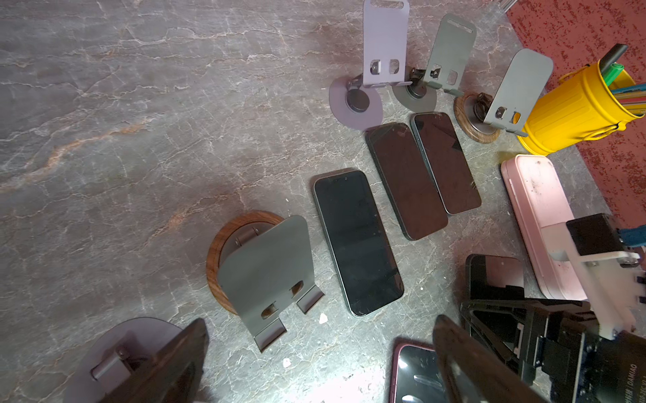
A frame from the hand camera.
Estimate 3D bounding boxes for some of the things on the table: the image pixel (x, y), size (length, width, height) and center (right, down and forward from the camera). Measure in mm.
1. gray metal phone stand: [265, 268]; [93, 66, 97]; [-41, 53, 182] mm

